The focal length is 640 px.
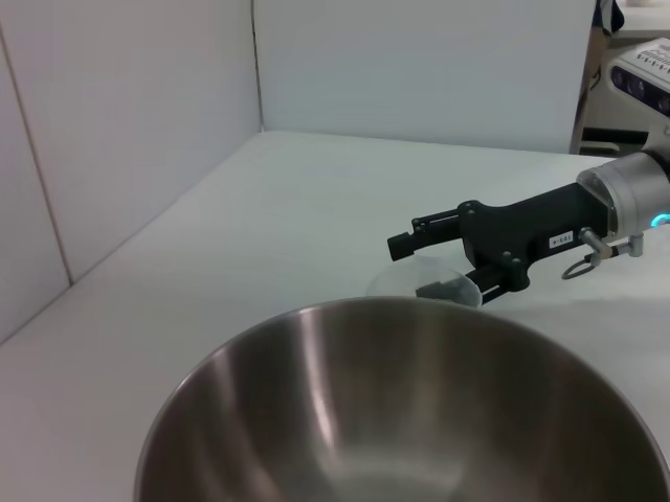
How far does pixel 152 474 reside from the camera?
0.272 m

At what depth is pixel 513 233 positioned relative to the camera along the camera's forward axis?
44.1cm

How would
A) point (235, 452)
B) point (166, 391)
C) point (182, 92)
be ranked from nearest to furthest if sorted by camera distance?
point (235, 452)
point (166, 391)
point (182, 92)

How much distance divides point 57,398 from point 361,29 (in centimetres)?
55.2

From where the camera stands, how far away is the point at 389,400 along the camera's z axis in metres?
0.381

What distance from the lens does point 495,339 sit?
358 millimetres

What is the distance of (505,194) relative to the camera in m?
0.674

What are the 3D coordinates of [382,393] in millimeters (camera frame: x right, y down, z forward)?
(33, 84, 381)

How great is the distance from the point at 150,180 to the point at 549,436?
17.83 inches

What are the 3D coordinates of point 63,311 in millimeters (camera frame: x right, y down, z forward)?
(-214, 47, 521)

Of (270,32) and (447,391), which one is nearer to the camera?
(447,391)

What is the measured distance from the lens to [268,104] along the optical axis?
0.861 m

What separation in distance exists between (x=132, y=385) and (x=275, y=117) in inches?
20.13

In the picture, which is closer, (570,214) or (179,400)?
(179,400)

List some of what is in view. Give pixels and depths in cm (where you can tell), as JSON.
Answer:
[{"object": "bowl", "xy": [419, 409], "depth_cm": 37.9}, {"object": "cup", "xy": [424, 286]}]

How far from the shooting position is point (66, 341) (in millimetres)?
487

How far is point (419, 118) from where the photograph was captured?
80.9 cm

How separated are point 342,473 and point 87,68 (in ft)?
1.261
